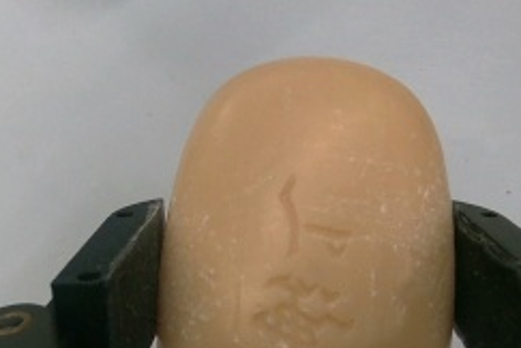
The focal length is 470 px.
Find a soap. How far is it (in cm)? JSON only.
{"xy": [305, 280], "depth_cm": 8.2}
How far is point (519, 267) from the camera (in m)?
0.08
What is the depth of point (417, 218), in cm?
8.9
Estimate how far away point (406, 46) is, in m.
0.19
